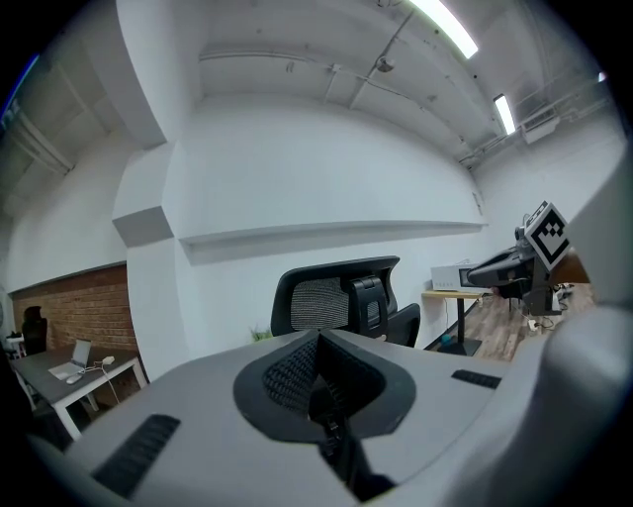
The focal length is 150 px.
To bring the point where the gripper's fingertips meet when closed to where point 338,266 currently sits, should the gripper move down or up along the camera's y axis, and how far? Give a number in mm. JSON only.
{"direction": "up", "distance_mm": 28}

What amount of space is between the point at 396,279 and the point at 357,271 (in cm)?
127.1

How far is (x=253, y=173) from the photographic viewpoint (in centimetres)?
94.3

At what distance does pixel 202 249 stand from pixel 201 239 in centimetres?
10.9

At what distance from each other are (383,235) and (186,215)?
160.0 cm

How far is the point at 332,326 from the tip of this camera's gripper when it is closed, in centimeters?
22.5

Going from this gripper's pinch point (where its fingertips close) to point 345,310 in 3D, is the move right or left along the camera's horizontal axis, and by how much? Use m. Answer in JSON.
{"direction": "right", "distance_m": 0.052}

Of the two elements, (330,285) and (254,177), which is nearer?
(330,285)

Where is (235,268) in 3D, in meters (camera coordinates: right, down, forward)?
(-0.562, 0.108, 0.952)

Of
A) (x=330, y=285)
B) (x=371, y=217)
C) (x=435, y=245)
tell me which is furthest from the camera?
(x=435, y=245)

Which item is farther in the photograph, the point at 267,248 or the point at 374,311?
the point at 267,248

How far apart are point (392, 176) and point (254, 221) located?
56.25 inches

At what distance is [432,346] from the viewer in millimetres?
1345

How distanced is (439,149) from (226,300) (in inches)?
164.19

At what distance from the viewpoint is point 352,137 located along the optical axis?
1.329 meters

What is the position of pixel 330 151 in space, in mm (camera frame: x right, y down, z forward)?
(122, -924, 1193)

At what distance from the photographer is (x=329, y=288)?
289mm

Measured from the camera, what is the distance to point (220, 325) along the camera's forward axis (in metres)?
0.853

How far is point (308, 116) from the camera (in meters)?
1.209

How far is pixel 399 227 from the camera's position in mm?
1459

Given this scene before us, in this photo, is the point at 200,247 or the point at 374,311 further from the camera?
the point at 200,247

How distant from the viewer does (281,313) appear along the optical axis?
0.298 metres

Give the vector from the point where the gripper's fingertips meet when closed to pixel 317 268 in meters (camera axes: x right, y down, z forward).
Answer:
(-0.007, -0.025, 0.158)

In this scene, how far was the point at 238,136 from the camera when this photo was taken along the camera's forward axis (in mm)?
950

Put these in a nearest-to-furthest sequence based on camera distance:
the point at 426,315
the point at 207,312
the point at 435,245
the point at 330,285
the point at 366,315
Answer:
1. the point at 366,315
2. the point at 330,285
3. the point at 207,312
4. the point at 426,315
5. the point at 435,245

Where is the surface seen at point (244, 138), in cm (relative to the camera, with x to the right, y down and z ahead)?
(-58.8, -93.4, 96.3)

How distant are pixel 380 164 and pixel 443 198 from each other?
4.051 feet
